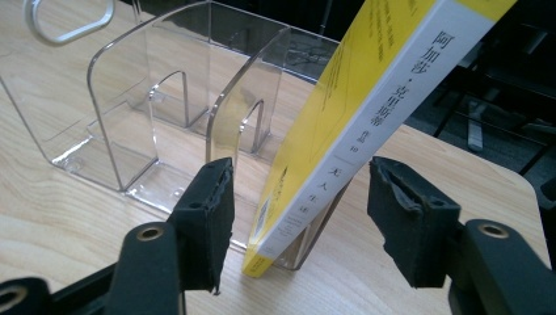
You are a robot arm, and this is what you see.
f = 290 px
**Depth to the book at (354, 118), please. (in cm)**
10.4 centimetres

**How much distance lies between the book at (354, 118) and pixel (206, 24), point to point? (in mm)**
219 millimetres

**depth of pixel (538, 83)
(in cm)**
122.4 centimetres

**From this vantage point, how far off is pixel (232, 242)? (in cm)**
23.4 centimetres

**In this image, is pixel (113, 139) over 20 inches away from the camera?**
no

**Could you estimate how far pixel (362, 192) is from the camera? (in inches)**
11.6 inches

